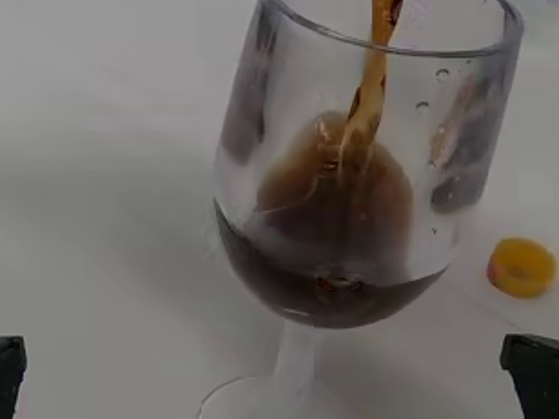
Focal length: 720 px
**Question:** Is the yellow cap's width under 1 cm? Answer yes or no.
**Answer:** No.

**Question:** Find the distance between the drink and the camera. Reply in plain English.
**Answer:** 14.4 cm, roughly.

